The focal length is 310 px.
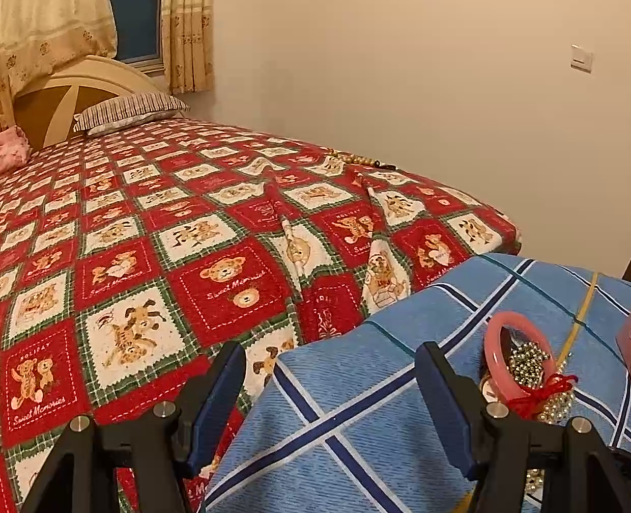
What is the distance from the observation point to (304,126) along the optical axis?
6.187 feet

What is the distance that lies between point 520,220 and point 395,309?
1265mm

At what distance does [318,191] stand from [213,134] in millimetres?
646

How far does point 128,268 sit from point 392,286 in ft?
0.814

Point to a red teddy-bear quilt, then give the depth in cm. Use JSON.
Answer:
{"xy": [173, 245], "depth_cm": 29.9}

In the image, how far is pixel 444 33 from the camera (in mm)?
1034

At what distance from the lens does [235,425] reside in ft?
0.537

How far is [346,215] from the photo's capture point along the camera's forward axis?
357 mm

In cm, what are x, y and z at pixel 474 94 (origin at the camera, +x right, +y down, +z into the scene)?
(66.5, -69.6, 108.0)

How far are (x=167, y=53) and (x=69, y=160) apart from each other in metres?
1.098

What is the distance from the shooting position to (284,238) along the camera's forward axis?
0.306 meters

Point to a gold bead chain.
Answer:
[356,161]

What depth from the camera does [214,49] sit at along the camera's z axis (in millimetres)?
1696

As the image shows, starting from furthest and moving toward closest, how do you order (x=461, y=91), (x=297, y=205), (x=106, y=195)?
1. (x=461, y=91)
2. (x=106, y=195)
3. (x=297, y=205)

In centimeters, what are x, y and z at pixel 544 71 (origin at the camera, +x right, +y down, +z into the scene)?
(87.4, -73.1, 81.0)

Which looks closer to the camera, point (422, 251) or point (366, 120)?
point (422, 251)

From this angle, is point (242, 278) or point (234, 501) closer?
point (234, 501)

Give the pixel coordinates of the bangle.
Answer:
(499,357)

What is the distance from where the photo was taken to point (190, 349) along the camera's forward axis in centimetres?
20.1

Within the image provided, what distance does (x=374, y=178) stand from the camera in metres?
0.492
